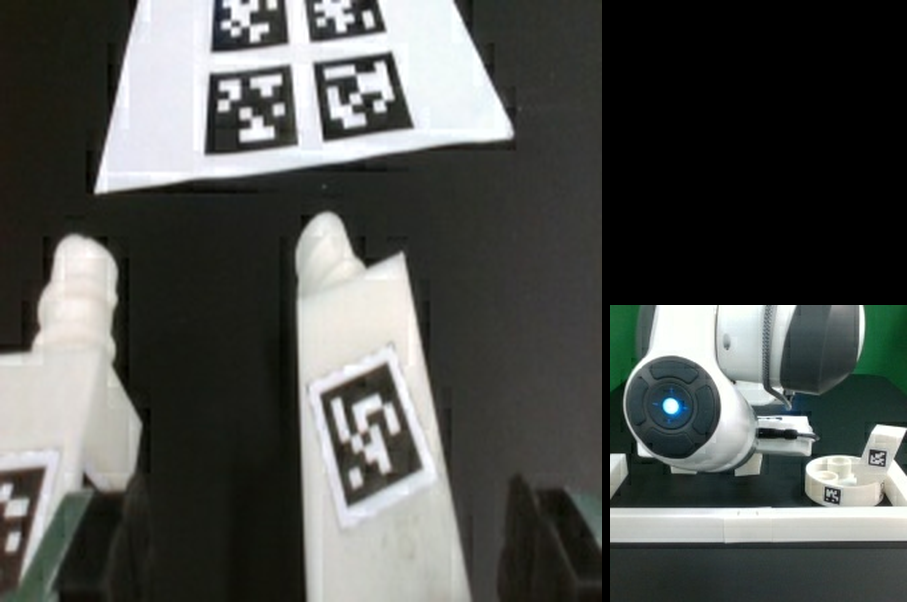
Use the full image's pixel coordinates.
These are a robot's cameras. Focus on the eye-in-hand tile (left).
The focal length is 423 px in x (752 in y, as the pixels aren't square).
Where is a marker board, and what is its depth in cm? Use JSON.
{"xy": [296, 81], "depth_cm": 24.6}
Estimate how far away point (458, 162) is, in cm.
21.0
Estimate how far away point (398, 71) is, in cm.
24.7
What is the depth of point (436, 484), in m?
0.10
